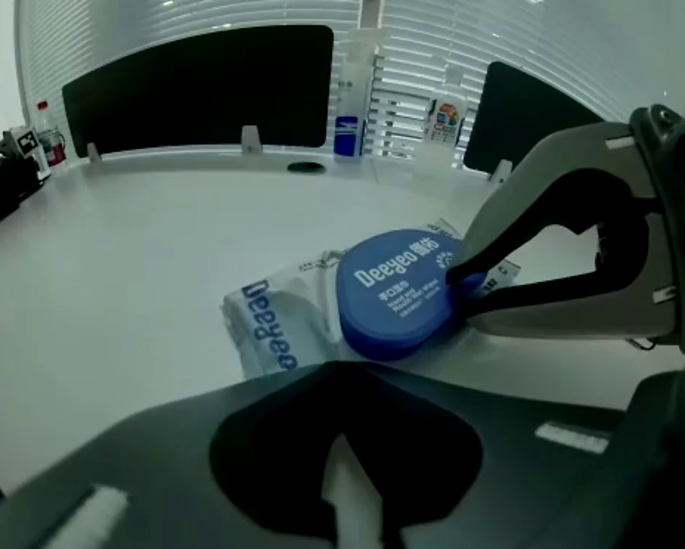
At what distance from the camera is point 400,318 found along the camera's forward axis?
11.5 centimetres

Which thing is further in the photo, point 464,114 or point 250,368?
point 464,114

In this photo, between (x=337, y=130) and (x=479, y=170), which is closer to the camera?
(x=337, y=130)

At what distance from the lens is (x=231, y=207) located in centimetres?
23.8

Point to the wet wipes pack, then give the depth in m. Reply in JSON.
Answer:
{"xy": [269, 326], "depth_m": 0.126}

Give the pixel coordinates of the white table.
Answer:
[120,281]

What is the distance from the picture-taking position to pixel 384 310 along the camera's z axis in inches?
4.59

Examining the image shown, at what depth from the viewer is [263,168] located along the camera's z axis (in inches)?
13.47

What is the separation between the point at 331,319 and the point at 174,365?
3.72 inches

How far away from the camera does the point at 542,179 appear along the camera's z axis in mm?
70

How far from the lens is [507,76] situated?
0.904 ft

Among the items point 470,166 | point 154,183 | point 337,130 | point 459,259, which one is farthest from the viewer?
point 470,166

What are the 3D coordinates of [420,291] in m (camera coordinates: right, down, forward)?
(0.044, 0.010, 0.122)

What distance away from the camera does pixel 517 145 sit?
14.40 inches

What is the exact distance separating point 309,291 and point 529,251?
0.929ft

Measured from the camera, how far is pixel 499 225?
0.08 metres

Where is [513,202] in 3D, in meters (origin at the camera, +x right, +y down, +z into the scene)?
(0.074, -0.030, 0.079)

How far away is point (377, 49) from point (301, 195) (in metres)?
0.34

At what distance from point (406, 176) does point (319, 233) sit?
0.24m
